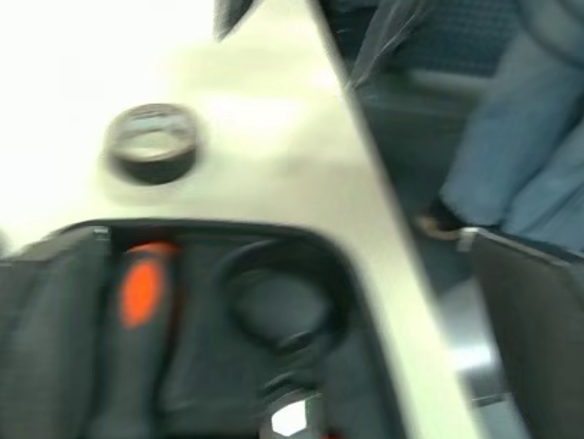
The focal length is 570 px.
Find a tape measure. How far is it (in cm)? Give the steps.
Position in the image: (153, 138)
Endpoints: (108, 143), (199, 143)
Size in the image = 199 − 108 = 91 px
Physical size ≈ 4.9 cm
Distance from the camera = focal length × physical size / size in the image = 570 × 4.9 / 91 = 30.7 cm
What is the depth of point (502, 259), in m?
0.093
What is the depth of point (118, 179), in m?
0.295
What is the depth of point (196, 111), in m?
0.339
